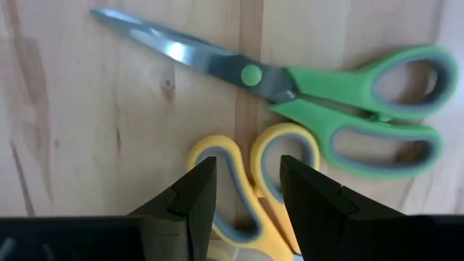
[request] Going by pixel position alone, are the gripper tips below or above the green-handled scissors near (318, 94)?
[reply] In the photo, the gripper tips are below the green-handled scissors near (318, 94).
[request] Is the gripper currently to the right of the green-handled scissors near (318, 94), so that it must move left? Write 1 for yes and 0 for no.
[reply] 0
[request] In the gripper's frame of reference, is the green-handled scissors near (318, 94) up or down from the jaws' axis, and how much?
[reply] The up/down offset of the green-handled scissors near (318, 94) from the tool axis, in the gripper's frame, is 3.0 cm up.
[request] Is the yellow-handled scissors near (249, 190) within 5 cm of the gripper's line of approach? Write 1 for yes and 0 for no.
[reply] 1
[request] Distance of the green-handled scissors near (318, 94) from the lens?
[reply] The green-handled scissors near (318, 94) sit 12.1 cm from the camera.
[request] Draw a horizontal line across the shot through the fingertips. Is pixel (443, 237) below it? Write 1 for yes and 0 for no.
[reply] 1.
